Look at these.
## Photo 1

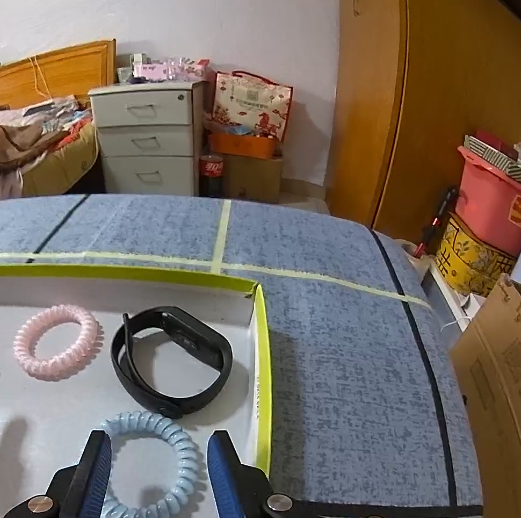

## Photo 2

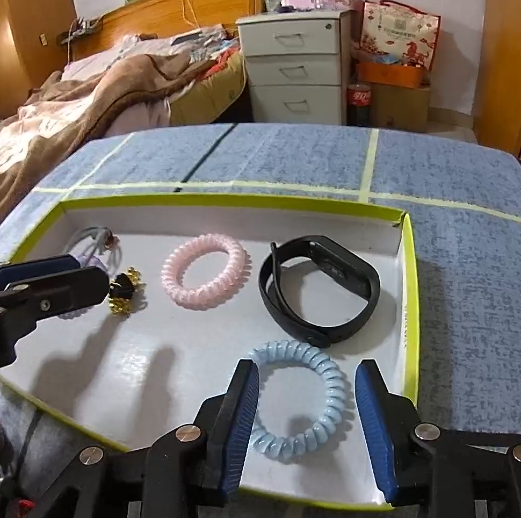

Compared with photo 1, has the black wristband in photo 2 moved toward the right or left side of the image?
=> Right.
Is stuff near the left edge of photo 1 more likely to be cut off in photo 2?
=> No.
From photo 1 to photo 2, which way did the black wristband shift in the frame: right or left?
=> Right.
